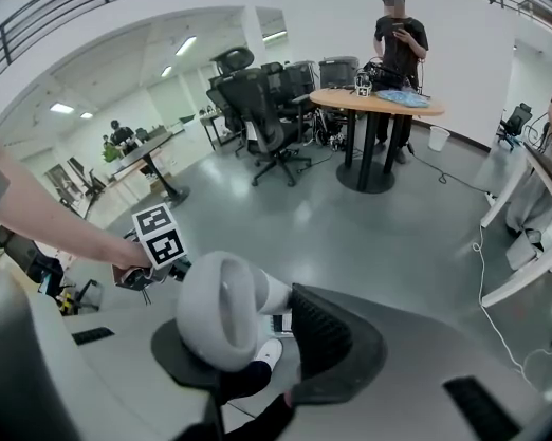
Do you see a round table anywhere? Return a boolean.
true
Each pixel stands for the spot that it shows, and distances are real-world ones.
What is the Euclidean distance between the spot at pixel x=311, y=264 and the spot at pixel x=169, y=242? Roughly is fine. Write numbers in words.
ninety-four centimetres
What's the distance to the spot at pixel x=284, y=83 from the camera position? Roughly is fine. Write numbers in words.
two hundred five centimetres
